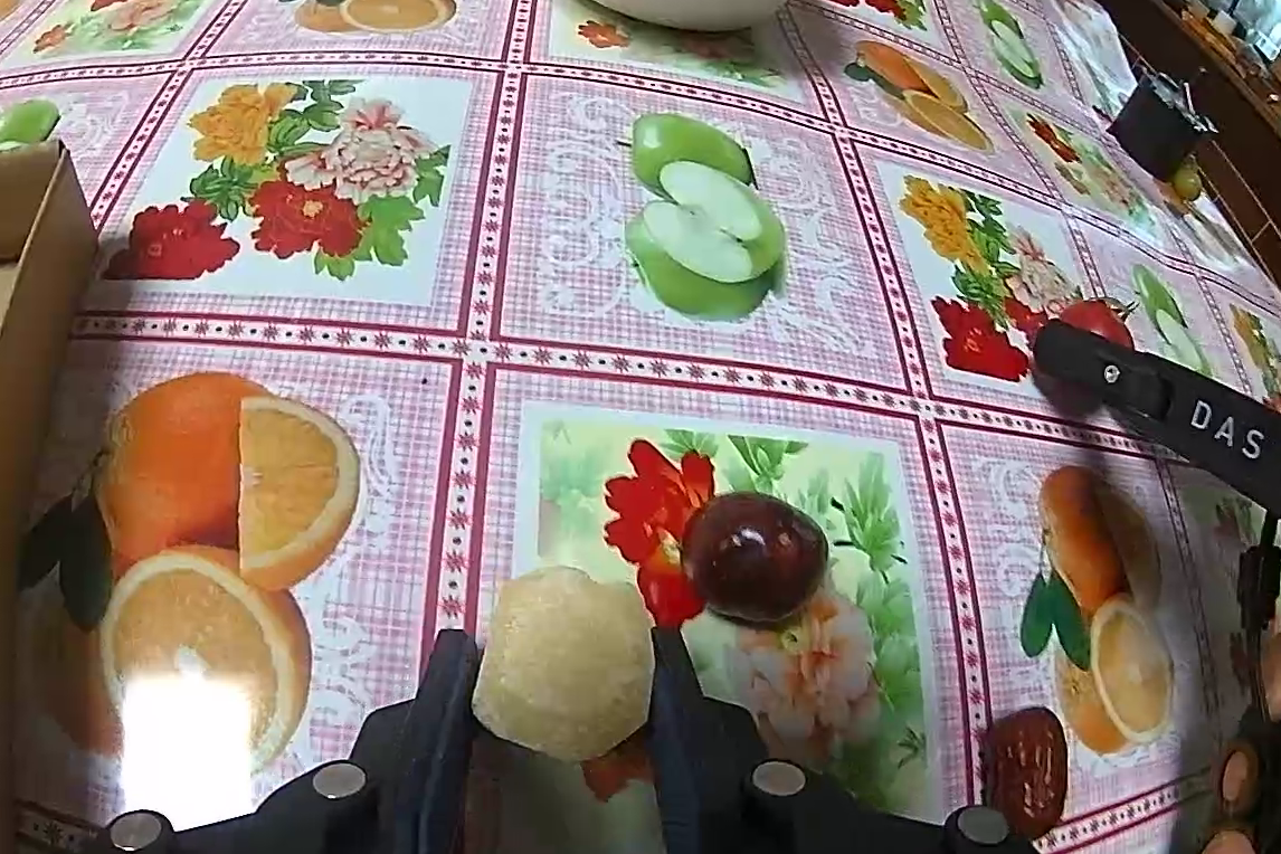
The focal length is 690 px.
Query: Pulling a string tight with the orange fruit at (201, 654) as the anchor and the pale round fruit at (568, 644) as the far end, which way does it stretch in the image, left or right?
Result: right
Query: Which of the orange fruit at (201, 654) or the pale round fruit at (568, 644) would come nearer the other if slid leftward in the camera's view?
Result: the pale round fruit
